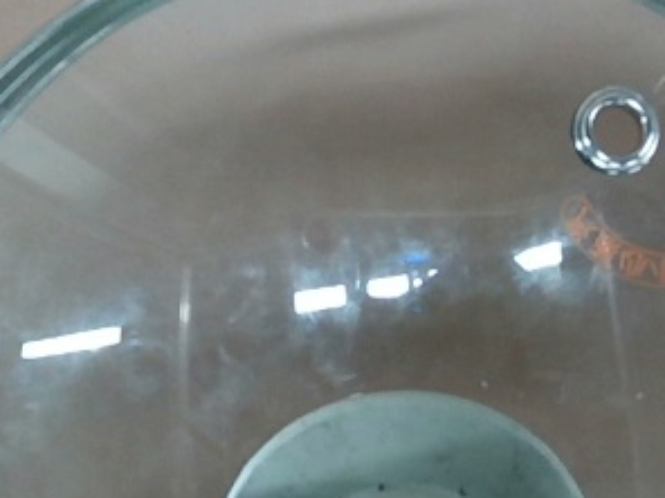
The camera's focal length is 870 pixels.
(1) What distance is the point at (526, 413) from the camera at, in millimetres?
Solution: 278 millimetres
(2) how far away is the point at (77, 315) from the camera in this shot
(Unit: millimetres)
Solution: 232 millimetres
(3) How far away from the viewer does the point at (338, 447) sit, in millimetres?
Solution: 156 millimetres
(4) Estimate how far from the lens the point at (115, 61) is. (Unit: millimetres)
Solution: 253 millimetres
(5) What is the distance between the point at (64, 483) and the point at (526, 413), measured point to point, in millimetres?
Solution: 138 millimetres
(6) Find the distance between the point at (68, 72) and the camera. (Unit: millimetres)
Solution: 186 millimetres
(7) Distance of the point at (19, 400) from the lens, in millimetres?
Solution: 226 millimetres
(8) how far apart the point at (19, 400) and the point at (338, 447)
(Unit: millimetres)
Solution: 104 millimetres
